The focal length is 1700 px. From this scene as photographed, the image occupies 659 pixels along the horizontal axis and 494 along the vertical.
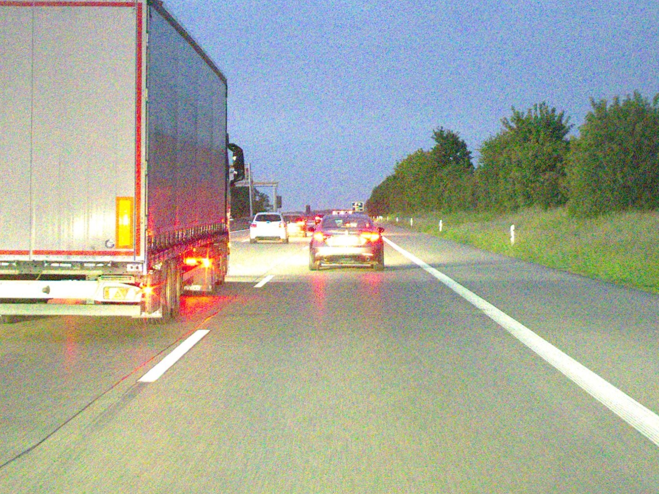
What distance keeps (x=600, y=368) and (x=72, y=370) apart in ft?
16.4

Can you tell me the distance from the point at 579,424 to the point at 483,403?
4.20 feet

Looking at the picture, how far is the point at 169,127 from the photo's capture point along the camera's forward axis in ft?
64.0

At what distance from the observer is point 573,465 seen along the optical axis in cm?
1010

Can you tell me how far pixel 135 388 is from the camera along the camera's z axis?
14.4 metres

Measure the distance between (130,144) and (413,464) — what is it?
7.94m

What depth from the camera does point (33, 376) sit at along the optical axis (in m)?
15.4

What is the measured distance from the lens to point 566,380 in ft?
49.4

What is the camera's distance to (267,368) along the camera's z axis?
16.2m

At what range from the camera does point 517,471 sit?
9.87 m

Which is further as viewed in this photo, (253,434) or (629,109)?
(629,109)

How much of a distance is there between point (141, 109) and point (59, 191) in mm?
1205

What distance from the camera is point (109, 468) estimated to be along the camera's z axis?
9.98 metres

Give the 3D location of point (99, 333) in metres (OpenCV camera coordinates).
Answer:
(-2.73, 1.02, 20.23)

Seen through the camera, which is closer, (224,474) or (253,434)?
(224,474)

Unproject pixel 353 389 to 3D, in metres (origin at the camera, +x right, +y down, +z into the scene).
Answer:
(0.20, 1.20, 14.49)

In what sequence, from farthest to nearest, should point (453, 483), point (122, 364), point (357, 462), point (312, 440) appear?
1. point (122, 364)
2. point (312, 440)
3. point (357, 462)
4. point (453, 483)

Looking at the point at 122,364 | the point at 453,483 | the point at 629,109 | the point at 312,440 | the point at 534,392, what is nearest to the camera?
the point at 453,483

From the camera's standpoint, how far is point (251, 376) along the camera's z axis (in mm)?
15491

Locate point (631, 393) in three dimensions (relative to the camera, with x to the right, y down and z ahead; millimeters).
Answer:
(2504, 1207, 14055)

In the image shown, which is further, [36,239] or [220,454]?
[36,239]

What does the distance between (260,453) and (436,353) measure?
7365mm

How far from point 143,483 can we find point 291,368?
693cm
